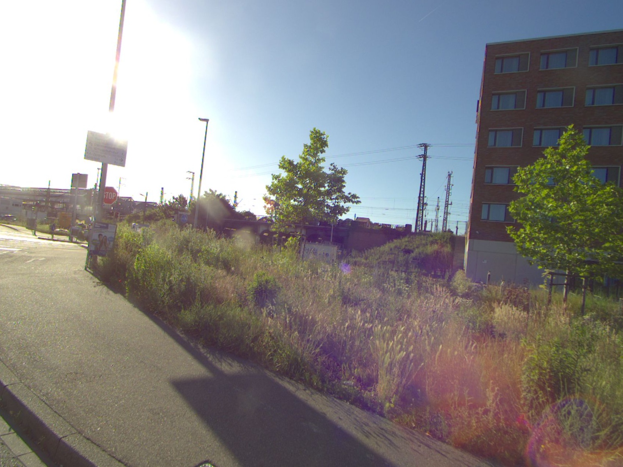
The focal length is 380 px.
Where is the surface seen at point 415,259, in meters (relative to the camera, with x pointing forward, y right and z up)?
(42.10, 11.14, -2.73)

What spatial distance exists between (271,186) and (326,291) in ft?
31.9

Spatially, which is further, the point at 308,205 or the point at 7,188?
the point at 7,188

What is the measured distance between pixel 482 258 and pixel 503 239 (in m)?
2.14

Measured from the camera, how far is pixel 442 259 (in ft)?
138

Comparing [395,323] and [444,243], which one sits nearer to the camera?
[395,323]

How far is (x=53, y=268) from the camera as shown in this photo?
9596mm

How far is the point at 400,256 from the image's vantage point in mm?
43405

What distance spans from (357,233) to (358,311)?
156ft

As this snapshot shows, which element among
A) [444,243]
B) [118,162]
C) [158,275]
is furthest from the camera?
[444,243]

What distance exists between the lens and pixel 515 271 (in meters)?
32.0

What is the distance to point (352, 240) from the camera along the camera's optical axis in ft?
175

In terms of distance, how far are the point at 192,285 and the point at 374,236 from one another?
47.3m

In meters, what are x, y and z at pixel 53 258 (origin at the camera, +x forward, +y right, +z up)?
(12.05, -8.42, -0.77)

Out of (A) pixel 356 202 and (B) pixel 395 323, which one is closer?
(B) pixel 395 323

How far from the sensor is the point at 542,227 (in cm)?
1046

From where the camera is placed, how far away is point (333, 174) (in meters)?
17.3

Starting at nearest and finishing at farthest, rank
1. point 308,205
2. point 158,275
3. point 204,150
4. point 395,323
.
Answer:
point 395,323
point 158,275
point 308,205
point 204,150

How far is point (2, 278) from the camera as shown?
7673 mm

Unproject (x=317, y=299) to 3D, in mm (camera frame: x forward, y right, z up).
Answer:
(7449, 118, -1239)

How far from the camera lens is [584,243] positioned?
1117cm

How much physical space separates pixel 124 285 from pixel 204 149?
18.7 m

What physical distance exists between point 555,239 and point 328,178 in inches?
354
